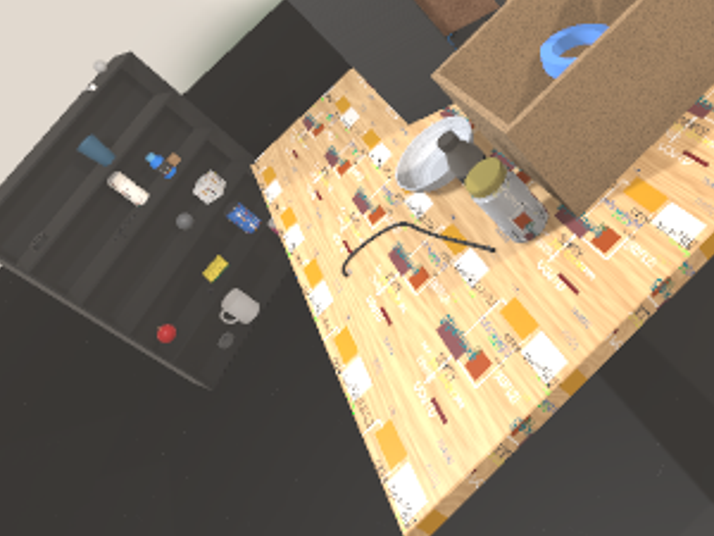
Quick one: depth of the bowl @ (429, 158)? Answer: roughly 1.323 m
Quick one: depth of the jar @ (505, 201)? Answer: roughly 0.992 m
Quick one: depth of the spot at (712, 8)? Answer: roughly 0.908 m
Quick one: depth of the spot at (660, 75)? Answer: roughly 0.934 m
Quick one: depth of the spot at (381, 29)? Answer: roughly 1.299 m
